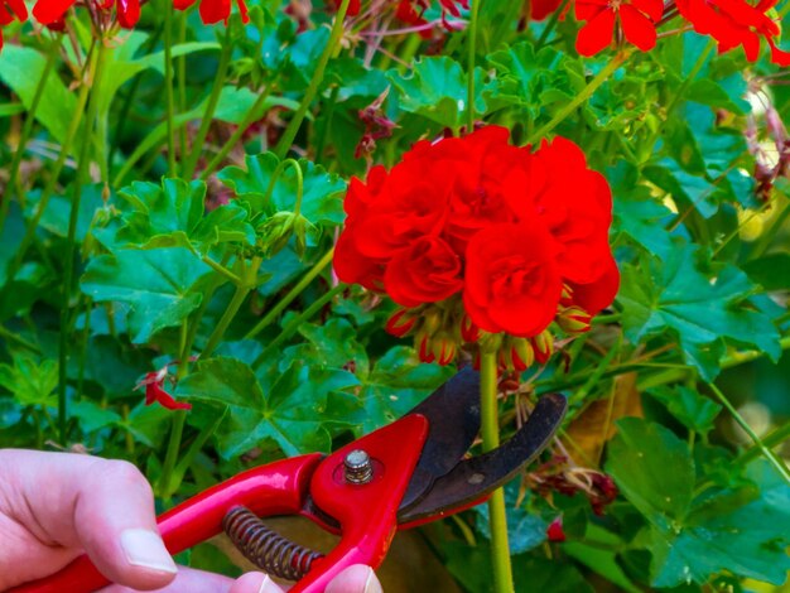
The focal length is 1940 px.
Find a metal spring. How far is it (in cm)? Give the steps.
Location: (266, 545)
Edge pixels: (225, 517), (307, 572)
Apparent size = √((307 − 225)² + (572 − 517)²) = 99 px
Real size ≈ 3.3 cm
Distance = focal length × real size / apparent size = 1940 × 3.3 / 99 = 64.7 cm
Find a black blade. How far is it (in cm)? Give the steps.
Location: (491, 464)
Edge pixels: (400, 522), (567, 406)
Apparent size = √((567 − 400)² + (522 − 406)²) = 203 px
Real size ≈ 7.0 cm
Distance = focal length × real size / apparent size = 1940 × 7.0 / 203 = 66.9 cm
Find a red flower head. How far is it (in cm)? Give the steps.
Location: (483, 242)
Edge pixels: (342, 235), (610, 252)
Apparent size = √((610 − 342)² + (252 − 235)²) = 269 px
Real size ≈ 8.9 cm
Distance = focal length × real size / apparent size = 1940 × 8.9 / 269 = 64.2 cm
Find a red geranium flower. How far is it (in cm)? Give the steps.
Location: (512, 279)
Edge pixels: (510, 333), (514, 225)
Apparent size = √((514 − 510)² + (333 − 225)²) = 108 px
Real size ≈ 3.5 cm
Distance = focal length × real size / apparent size = 1940 × 3.5 / 108 = 62.9 cm
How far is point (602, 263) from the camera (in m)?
0.63
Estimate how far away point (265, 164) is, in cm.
74.8
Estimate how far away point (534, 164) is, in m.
0.64
